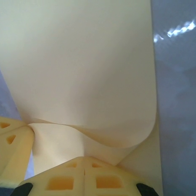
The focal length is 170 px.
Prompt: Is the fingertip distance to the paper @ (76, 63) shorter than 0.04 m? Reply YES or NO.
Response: NO

